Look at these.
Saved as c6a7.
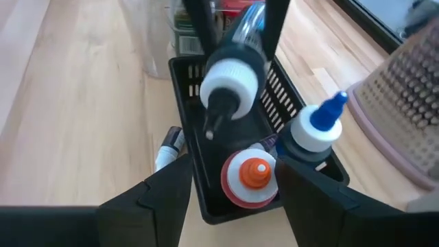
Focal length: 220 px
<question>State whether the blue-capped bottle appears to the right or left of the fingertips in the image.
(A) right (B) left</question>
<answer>A</answer>
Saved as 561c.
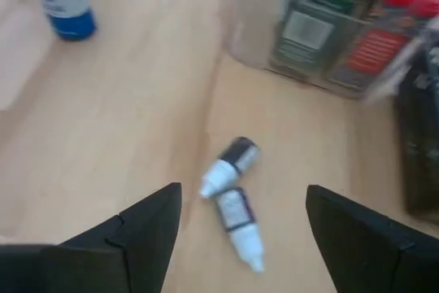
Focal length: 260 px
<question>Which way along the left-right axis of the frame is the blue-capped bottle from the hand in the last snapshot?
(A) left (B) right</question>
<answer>A</answer>
